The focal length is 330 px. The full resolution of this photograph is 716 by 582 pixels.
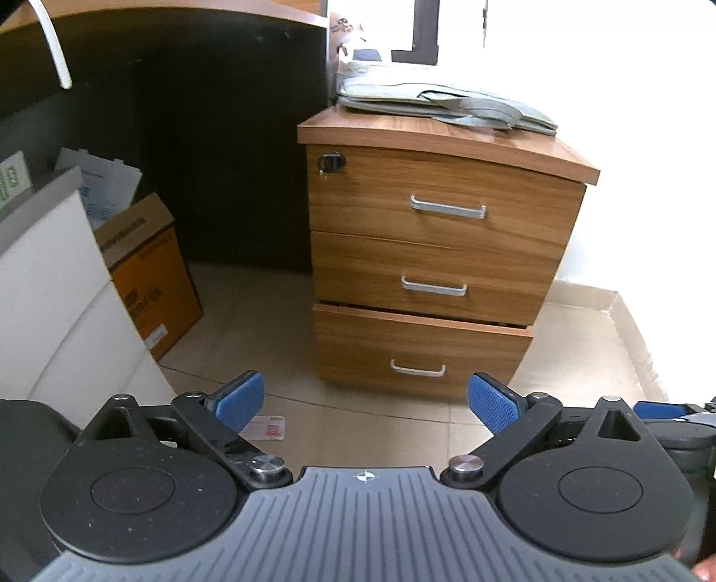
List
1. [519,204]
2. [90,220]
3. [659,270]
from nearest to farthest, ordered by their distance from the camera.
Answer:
[519,204], [90,220], [659,270]

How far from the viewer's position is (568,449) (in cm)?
6.2

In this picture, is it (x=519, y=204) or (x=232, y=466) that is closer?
(x=232, y=466)

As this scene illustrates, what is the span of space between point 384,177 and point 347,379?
0.440 metres

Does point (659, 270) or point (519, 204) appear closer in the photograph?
point (519, 204)

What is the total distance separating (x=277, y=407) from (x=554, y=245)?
64.9cm

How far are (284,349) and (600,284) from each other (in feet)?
3.480

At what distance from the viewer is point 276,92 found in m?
0.716

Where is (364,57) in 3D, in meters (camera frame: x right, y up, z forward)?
(-0.023, 0.650, 0.740)

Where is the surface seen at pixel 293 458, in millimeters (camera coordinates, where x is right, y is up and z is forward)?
(-164, -333, 618)

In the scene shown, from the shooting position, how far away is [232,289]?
1024 mm

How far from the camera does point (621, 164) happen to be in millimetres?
719

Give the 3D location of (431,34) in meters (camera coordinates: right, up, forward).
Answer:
(0.282, 1.262, 1.227)

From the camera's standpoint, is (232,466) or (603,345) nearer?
(232,466)

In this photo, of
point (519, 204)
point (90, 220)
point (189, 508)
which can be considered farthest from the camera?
point (90, 220)

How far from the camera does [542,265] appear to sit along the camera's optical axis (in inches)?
19.16

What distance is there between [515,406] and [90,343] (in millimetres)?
448

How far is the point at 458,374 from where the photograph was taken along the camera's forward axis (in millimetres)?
640

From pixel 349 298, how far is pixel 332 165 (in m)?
0.245

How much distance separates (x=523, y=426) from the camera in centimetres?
7.7

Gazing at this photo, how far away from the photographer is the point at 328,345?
63.9 centimetres

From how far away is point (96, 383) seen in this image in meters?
0.312

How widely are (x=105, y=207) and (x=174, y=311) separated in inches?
13.58
